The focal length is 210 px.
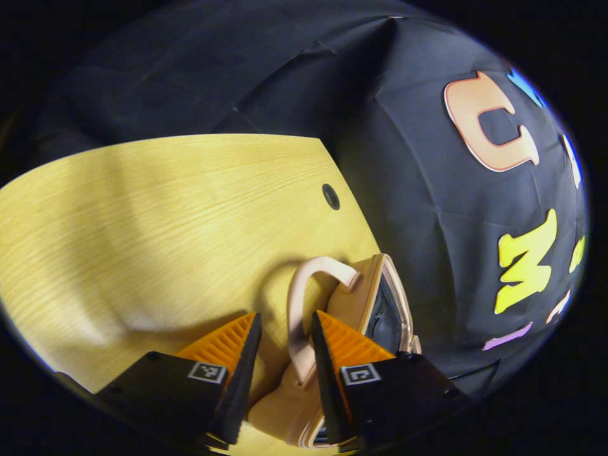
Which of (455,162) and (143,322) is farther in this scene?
(455,162)

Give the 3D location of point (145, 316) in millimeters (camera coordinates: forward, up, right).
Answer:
(76, -57, -89)

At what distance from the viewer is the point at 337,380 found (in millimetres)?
60

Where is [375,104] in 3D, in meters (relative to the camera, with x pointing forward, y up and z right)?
(0.333, 0.298, 0.158)

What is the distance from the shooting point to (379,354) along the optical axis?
0.078 m

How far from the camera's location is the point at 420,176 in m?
0.370

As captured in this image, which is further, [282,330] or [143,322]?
[282,330]

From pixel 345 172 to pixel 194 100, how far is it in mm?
395

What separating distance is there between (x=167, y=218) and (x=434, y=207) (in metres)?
0.475

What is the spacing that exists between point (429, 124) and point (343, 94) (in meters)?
0.199

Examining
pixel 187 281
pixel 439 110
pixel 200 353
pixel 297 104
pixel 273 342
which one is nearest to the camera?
pixel 200 353

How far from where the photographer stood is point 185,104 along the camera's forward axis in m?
0.300

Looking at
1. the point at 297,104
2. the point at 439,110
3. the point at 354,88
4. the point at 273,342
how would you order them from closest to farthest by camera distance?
the point at 273,342, the point at 439,110, the point at 354,88, the point at 297,104

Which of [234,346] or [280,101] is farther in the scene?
[280,101]

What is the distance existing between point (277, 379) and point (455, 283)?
53.7 cm

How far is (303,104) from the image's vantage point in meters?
0.392

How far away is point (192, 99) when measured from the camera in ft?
0.958

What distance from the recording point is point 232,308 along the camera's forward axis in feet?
0.418

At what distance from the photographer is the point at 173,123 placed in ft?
1.095

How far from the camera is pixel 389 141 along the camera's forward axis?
0.365 m

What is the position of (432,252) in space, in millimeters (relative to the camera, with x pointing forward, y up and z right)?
(427, -68, 325)

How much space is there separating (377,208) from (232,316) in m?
0.412

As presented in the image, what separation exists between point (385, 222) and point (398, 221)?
0.033 m
